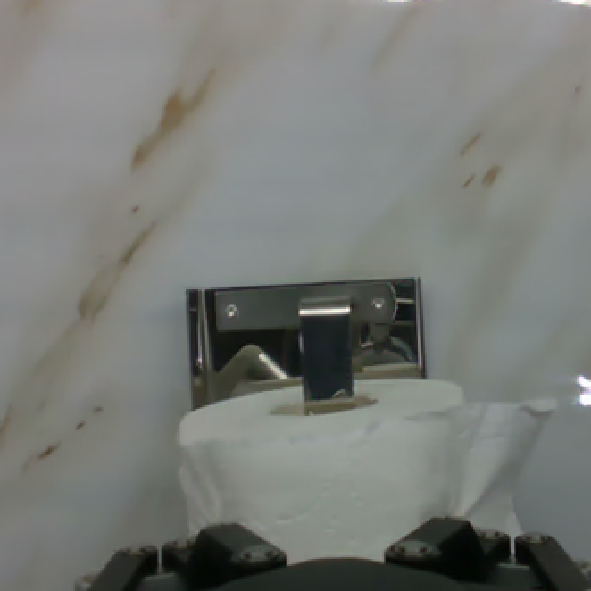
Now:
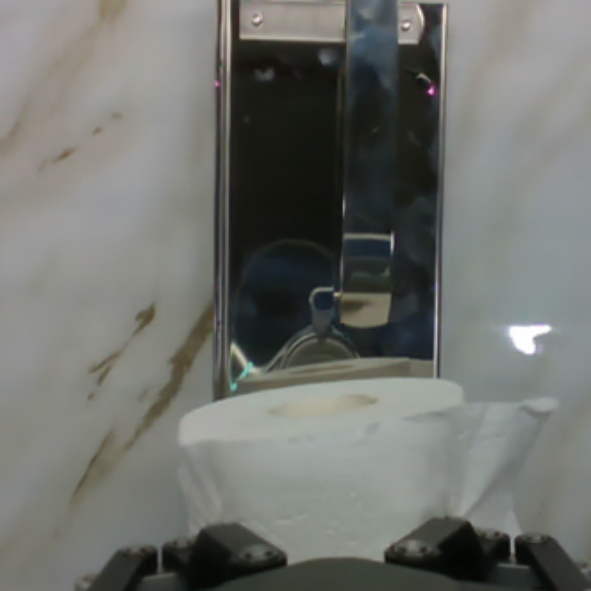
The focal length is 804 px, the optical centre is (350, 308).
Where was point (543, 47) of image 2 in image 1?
[525, 313]
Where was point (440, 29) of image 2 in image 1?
[416, 306]
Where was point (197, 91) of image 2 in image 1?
[176, 383]
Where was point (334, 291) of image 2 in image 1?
hidden
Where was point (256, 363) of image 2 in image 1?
out of view
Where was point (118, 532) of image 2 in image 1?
out of view
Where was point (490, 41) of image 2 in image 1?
[469, 311]
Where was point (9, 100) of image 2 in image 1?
out of view
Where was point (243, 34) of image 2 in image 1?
[219, 327]
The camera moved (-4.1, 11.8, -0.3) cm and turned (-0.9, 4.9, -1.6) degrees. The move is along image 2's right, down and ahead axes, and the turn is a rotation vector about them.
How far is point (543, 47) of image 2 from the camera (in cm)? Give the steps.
Same point in image 1: (525, 313)
Lens distortion: small
Corrected for the turn = (525, 313) rotated by (0.9, -4.9, 1.6) degrees = (454, 304)
Disparity in y = 304 − 47 = 257 px
Pixels from centre = 304 − 308 = -4 px
Depth = (focal length × move down − pixels from centre × move ahead) / disparity = (804 × 11.8 − (-4) × (-0.3)) / 257 = (9487.2 − 1.2) / 257 = 9486 / 257 = 36.9 cm
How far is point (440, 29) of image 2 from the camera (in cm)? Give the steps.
Same point in image 1: (416, 306)
Lens distortion: small
Corrected for the turn = (416, 306) rotated by (0.9, -4.9, 1.6) degrees = (347, 294)
Disparity in y = 294 − 29 = 265 px
Pixels from centre = 294 − 308 = -14 px
Depth = (focal length × move down − pixels from centre × move ahead) / disparity = (804 × 11.8 − (-14) × (-0.3)) / 265 = (9487.2 − 4.2) / 265 = 9483 / 265 = 35.8 cm
